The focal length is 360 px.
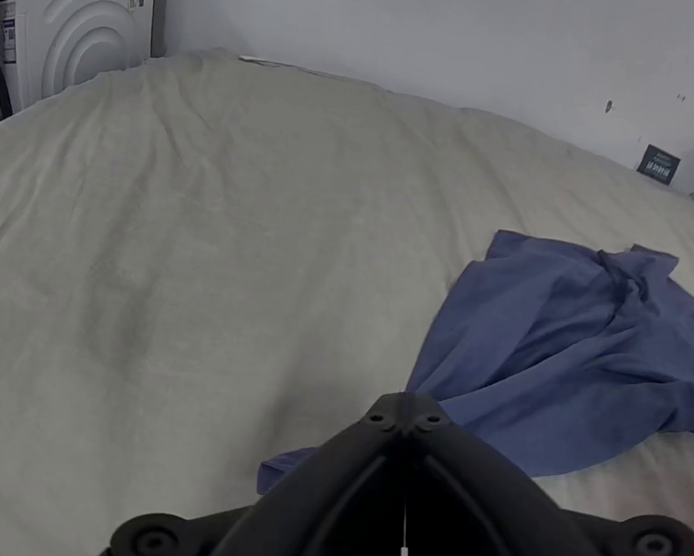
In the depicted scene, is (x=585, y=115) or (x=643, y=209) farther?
(x=585, y=115)

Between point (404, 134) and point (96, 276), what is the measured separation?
56.5 cm

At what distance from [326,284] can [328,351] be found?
7.2 centimetres

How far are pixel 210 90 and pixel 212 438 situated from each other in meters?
0.704

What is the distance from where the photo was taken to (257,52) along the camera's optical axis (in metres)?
1.050

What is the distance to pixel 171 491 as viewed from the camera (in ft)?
0.588

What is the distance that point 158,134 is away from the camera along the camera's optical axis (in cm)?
48.3

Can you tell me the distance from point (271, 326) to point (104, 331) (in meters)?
0.135

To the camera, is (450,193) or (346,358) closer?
(346,358)

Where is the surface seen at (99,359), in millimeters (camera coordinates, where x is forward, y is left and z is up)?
(227, 183, -63)

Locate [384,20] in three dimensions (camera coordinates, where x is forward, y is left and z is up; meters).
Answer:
(0.906, -0.090, 0.777)

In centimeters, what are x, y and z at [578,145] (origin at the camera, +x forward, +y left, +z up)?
(99.3, -77.8, 44.0)

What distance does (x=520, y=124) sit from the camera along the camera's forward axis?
0.958 meters

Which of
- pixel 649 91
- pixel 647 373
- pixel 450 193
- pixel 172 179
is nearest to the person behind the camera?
pixel 647 373

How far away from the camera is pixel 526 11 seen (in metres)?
0.778

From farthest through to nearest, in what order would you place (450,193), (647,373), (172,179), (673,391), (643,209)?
(643,209)
(450,193)
(172,179)
(647,373)
(673,391)

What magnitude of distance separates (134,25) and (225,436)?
123.9cm

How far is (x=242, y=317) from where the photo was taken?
0.926 ft

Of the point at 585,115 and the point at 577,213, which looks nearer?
the point at 577,213

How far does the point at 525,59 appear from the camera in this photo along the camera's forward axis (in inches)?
34.42

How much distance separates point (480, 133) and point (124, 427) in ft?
2.789

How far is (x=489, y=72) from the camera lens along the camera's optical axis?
931 mm

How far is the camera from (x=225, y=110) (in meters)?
0.592
